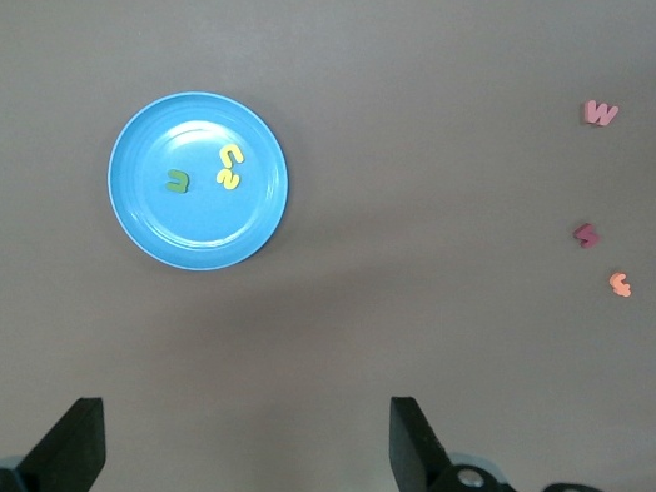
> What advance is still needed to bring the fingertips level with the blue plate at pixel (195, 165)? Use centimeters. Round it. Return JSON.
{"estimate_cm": 39}
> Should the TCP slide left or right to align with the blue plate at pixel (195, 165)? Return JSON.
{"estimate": "left"}
